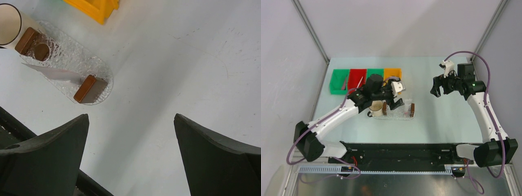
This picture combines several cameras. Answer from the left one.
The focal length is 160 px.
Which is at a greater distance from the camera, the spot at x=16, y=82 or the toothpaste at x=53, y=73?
The spot at x=16, y=82
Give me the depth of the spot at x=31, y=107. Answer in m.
0.420 meters
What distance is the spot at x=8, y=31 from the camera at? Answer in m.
0.361 meters
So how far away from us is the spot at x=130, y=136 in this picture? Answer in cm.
37.7 centimeters
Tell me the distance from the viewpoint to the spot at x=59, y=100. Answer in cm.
40.6 centimeters
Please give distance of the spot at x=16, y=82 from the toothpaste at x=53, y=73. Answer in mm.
272 millimeters
